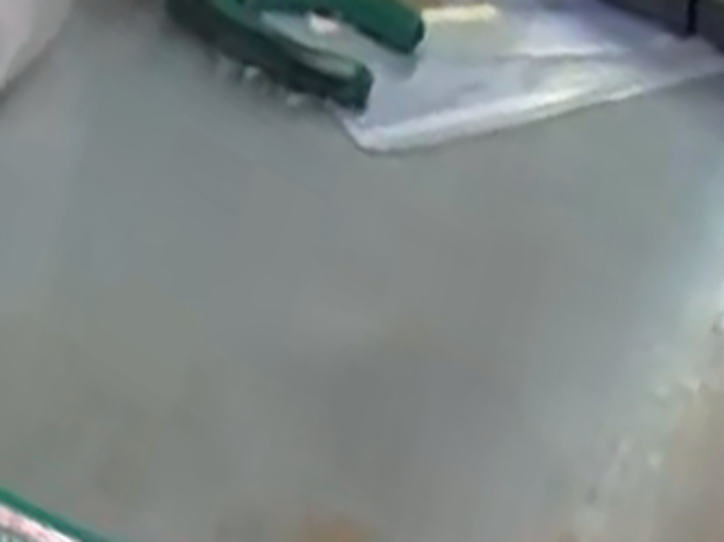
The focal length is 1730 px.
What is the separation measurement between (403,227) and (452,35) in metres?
0.119

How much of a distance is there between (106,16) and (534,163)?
6.59 inches

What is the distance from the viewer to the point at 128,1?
618 millimetres

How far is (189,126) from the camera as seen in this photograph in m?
0.587

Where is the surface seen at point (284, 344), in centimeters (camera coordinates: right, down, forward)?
(-2.2, 2.1, 49.6)

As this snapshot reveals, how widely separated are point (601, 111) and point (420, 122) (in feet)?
0.205

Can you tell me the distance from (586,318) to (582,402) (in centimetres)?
3.2

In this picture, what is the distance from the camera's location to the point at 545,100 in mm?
597

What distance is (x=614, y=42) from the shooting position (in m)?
0.622

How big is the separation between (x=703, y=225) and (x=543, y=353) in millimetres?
98

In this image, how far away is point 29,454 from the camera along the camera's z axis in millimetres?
469

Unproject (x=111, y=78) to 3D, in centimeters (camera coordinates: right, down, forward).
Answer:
(-8.8, -6.7, 60.3)

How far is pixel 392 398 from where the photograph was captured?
0.457m

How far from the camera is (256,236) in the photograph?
0.536 m

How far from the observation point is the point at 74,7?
0.619m

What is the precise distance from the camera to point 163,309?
0.506 metres

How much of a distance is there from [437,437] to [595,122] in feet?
0.583

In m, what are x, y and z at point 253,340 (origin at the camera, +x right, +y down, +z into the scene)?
(-0.031, 0.020, 0.498)
